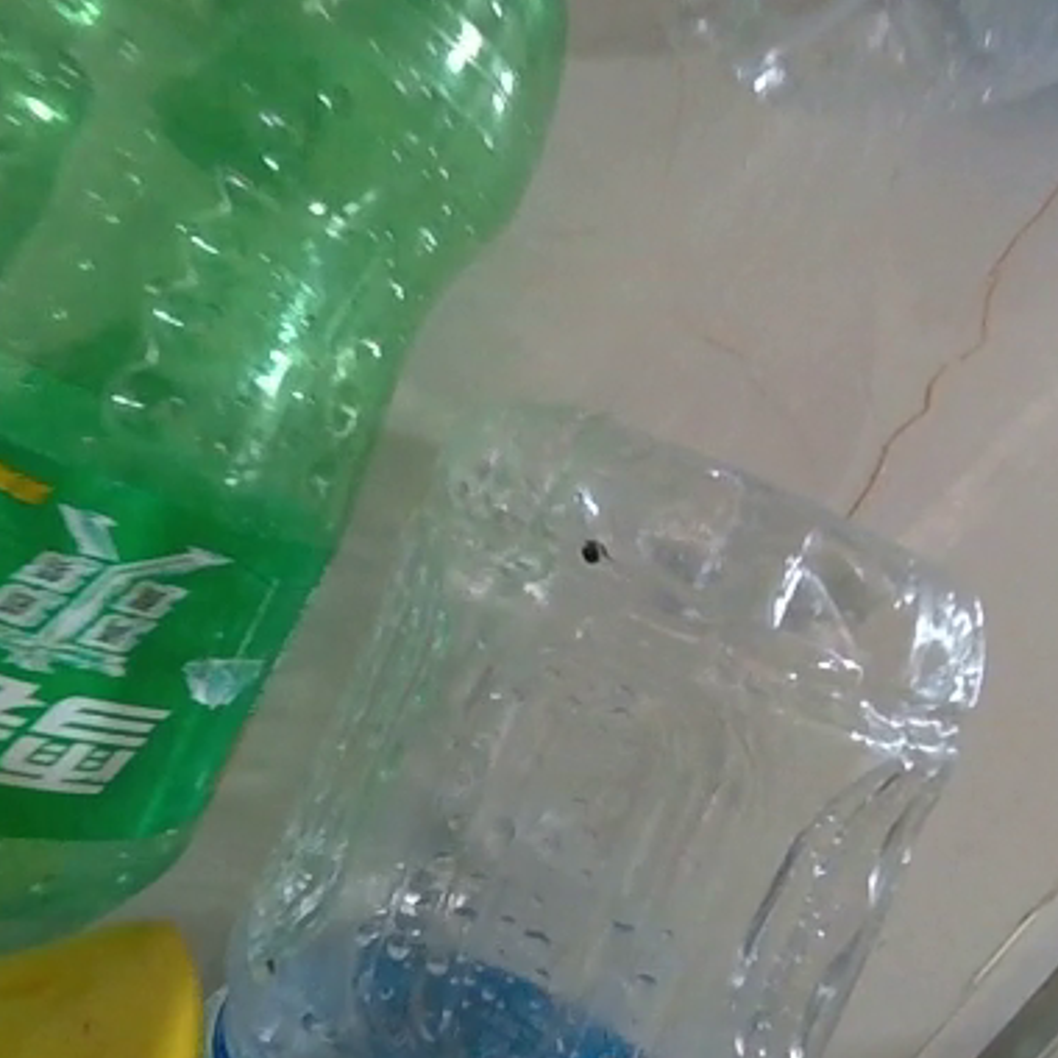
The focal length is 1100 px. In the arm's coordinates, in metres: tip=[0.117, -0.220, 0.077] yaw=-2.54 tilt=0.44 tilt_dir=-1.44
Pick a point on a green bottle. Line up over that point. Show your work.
Green bottle: pixel (96, 377)
Where the gripper would land: (641, 922)
Error right in the picture ≈ -0.045 m
Error up in the picture ≈ 0.051 m
Picture right, in the arm's axes = (cos(yaw), sin(yaw)) = (cos(-2.54), sin(-2.54)) = (-0.824, -0.566)
Picture up, in the arm's axes = (-sin(yaw), cos(yaw)) = (0.566, -0.824)
Move = error right · picture right + error up · picture up = -0.045 · (-0.824, -0.566) + 0.051 · (0.566, -0.824) = (0.066, -0.017) m
New position = tip + move = (0.117, -0.220) + (0.066, -0.017) = (0.183, -0.237) m
Length of the move = √(0.066² + (-0.017)²) = 0.068 m
Already lined up (within 0.02 m)? 0.068 ≥ 0.02, so no
